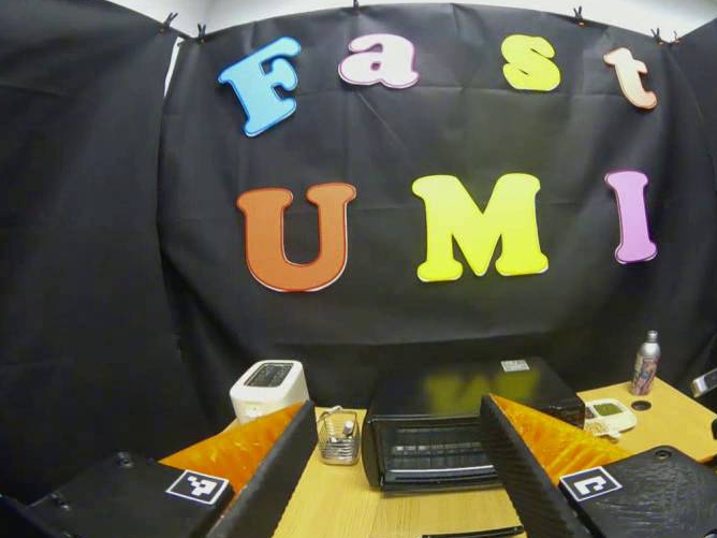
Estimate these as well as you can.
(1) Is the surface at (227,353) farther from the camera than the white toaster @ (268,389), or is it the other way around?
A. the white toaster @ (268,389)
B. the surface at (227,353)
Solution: B.
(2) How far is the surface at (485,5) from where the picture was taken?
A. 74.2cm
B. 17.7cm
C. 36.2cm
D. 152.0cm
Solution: A.
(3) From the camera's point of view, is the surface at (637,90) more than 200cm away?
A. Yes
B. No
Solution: B.
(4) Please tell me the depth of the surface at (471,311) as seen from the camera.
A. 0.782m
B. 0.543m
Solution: A.
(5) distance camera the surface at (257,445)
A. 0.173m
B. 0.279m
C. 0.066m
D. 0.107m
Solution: D.
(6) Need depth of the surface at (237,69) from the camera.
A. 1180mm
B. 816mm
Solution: B.
